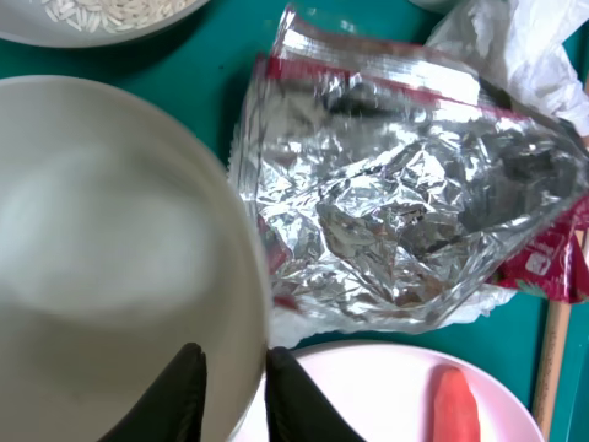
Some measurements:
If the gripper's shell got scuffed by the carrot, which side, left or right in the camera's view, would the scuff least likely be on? left
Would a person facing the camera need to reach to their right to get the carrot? no
